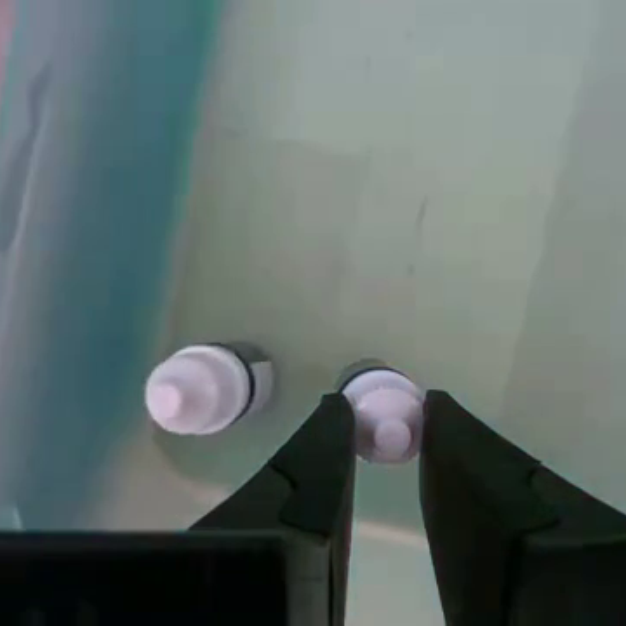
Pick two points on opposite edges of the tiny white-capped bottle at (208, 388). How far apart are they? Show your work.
Real size ≈ 1.8 cm
Opposite edges: (208, 345), (208, 433)
Size in the image = 433 − 345 = 88 px
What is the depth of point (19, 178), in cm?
14.7
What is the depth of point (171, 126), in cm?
14.3
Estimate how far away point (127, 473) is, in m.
0.145
